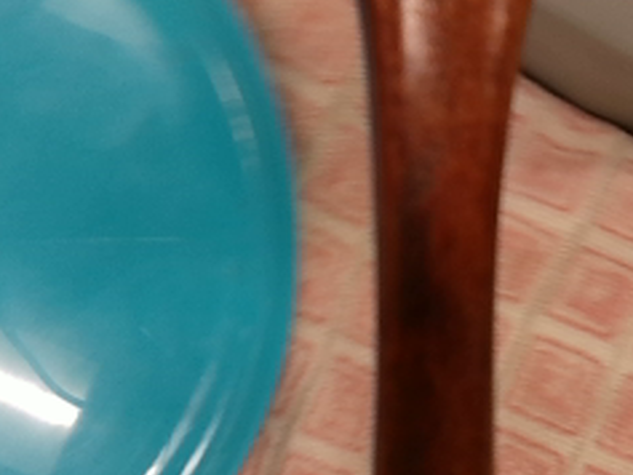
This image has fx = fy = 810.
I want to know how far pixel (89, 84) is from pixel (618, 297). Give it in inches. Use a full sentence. A string stretched from pixel (89, 84) to pixel (618, 297) would measure 4.7 in.
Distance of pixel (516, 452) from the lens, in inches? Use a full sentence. In camera coordinates, pixel (516, 452) has a depth of 7.0 in.
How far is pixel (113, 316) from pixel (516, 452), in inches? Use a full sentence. Pixel (113, 316) and pixel (516, 452) sit about 3.6 in from each other.
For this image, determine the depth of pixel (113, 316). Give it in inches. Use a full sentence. Looking through the camera, pixel (113, 316) is about 6.7 in away.
